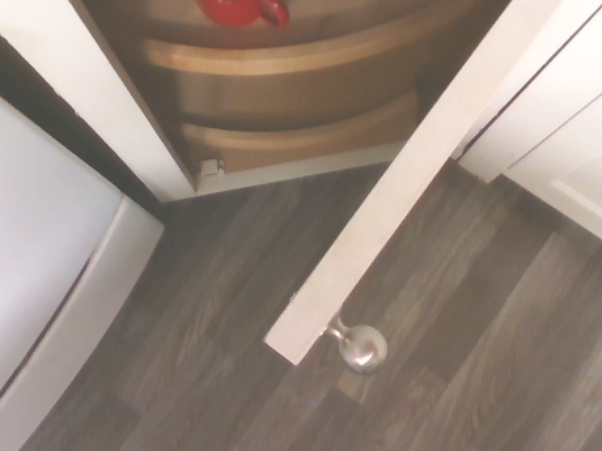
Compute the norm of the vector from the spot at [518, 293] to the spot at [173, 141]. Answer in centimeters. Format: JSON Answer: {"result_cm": 53.6}
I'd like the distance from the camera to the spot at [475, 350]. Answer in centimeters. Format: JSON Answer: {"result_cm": 115.2}
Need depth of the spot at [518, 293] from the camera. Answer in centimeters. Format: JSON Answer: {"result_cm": 116.3}
